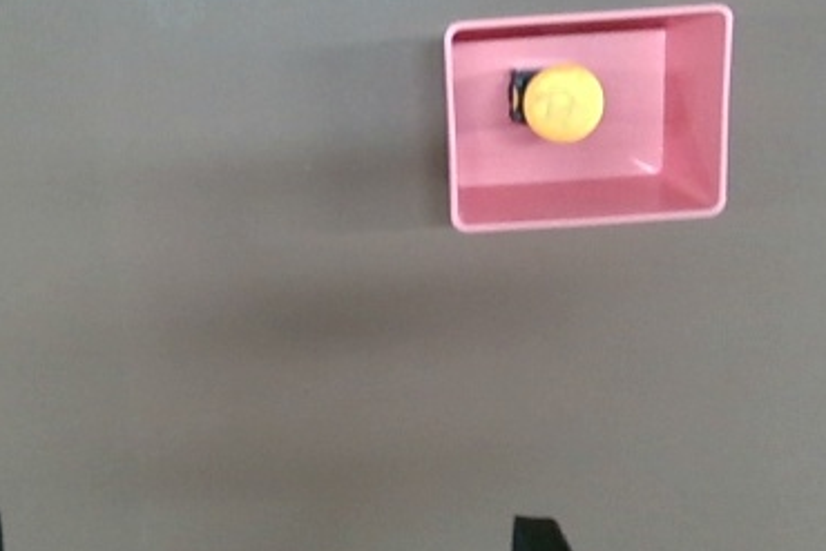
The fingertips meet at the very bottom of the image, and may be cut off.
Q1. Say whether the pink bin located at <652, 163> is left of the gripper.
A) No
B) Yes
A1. A)

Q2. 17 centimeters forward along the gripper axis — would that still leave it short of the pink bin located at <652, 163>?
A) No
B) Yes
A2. B)

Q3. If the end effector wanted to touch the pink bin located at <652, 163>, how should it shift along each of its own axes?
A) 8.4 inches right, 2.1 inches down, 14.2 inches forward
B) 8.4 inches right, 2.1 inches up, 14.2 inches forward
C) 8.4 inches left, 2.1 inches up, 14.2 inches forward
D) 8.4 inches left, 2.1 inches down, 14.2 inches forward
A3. B)

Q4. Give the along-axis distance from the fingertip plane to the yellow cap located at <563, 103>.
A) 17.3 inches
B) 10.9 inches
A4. B)

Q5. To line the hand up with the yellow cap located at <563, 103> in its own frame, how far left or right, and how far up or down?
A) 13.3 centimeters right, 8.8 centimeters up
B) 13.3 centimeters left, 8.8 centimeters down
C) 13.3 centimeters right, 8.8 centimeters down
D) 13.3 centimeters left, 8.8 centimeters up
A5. A)

